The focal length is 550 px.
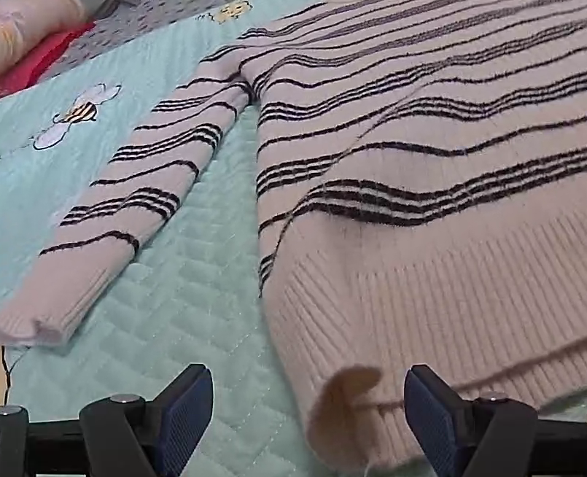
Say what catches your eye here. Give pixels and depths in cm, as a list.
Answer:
- mint quilt (184, 273): 28.8 cm
- cream sweater (499, 158): 25.3 cm

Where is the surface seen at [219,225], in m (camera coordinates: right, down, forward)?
(-0.044, -0.008, 0.323)

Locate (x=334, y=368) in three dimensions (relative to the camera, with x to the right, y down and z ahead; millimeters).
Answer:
(12, 40, 161)

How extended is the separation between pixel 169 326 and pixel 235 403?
2.64 inches

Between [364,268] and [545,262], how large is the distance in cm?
7.3

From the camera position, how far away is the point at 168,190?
36.2 centimetres

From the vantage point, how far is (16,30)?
1.088 m

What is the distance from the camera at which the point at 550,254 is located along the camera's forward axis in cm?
19.6

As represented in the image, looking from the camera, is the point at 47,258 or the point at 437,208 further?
the point at 47,258

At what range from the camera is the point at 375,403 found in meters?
0.173

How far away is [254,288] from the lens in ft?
0.852

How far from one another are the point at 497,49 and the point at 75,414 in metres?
0.367

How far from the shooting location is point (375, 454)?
0.536 feet

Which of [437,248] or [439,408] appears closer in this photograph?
[439,408]

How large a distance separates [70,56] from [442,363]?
1.273 meters

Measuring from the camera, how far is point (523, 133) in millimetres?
266

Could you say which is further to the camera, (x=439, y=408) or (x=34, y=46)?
(x=34, y=46)

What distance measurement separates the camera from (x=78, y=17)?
4.959 ft
